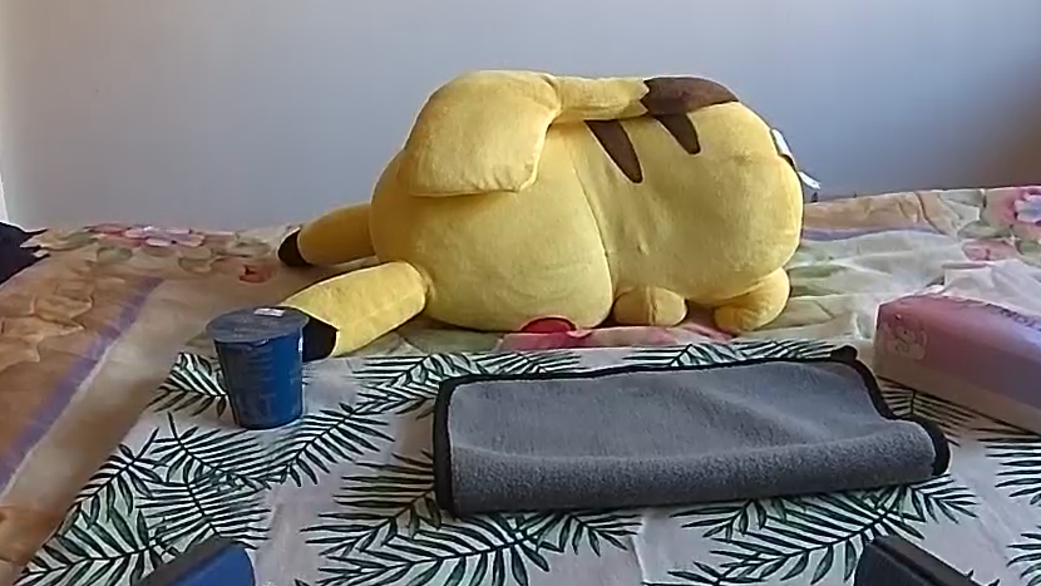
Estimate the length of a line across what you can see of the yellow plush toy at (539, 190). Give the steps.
Actual size ≈ 20.8 cm
Edge pixels: (533, 73), (546, 316)
Size in the image = √((546 - 533)² + (316 - 73)²) = 243 px
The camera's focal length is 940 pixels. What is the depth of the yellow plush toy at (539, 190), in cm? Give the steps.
Distance = focal length × actual size / size in the image = 940 × 20.8 / 243 = 80.5 cm
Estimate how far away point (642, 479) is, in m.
0.487
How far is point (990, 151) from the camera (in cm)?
179.0
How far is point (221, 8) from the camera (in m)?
1.641
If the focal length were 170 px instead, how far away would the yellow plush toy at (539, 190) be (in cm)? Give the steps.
Distance = focal length × actual size / size in the image = 170 × 20.8 / 243 = 14.6 cm
